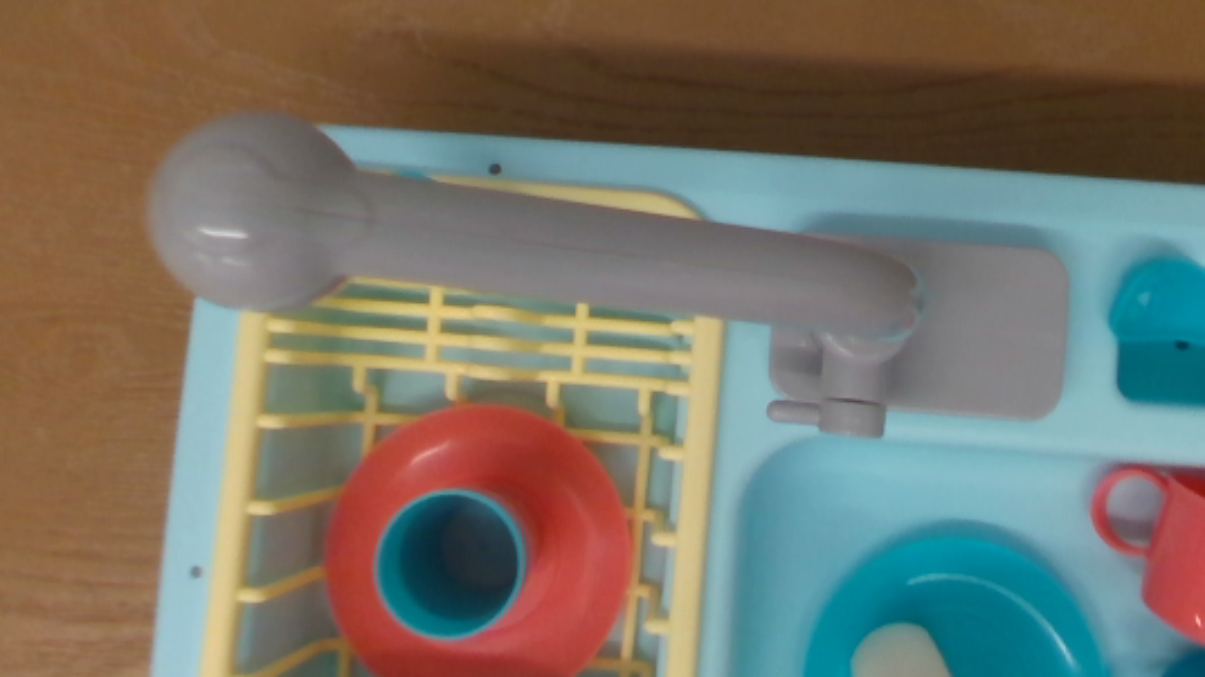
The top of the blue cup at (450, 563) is 11 cm above the table.
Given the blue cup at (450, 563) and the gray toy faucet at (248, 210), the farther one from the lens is the blue cup.
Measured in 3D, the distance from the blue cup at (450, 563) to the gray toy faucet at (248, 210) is 24 cm.
